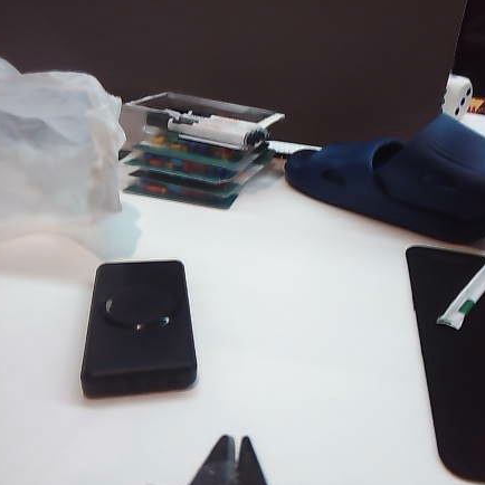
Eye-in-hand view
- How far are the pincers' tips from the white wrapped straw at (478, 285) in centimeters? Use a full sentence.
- From the end effector fingertips to the white wrapped straw at (478, 285) it is 41.0 centimetres.
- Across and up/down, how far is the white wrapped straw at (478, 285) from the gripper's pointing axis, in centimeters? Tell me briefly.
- Move the gripper 18.1 centimetres right and 18.9 centimetres down.
